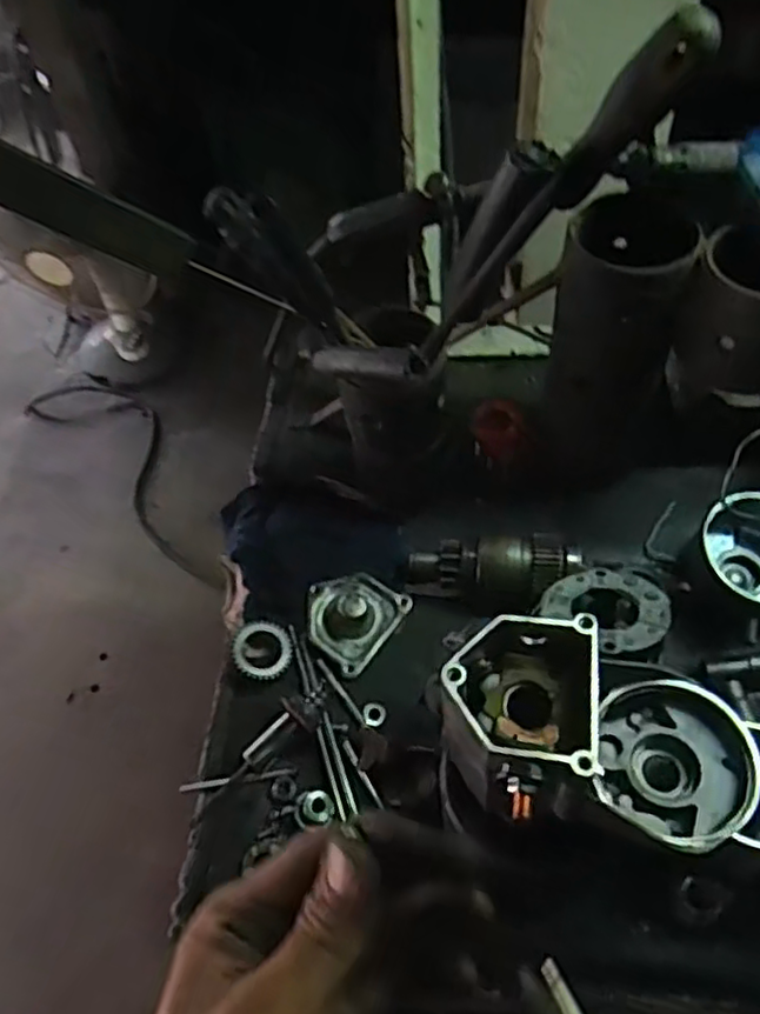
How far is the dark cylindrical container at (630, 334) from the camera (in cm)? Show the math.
Edges: (648, 199), (563, 475)
Physical size ≈ 22.8 cm
Size in the image = √((648 − 563)² + (475 − 199)²) = 289 px
Focal length ≈ 770 px
Distance from the camera = focal length × physical size ÷ size in the image = 770 × 22.8 ÷ 289 = 60.7 cm
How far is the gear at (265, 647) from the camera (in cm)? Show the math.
Edges: (231, 651), (293, 651)
Physical size ≈ 4.8 cm
Size in the image = 293 − 231 = 62 px
Distance from the camera = focal length × physical size ÷ size in the image = 770 × 4.8 ÷ 62 = 59.6 cm
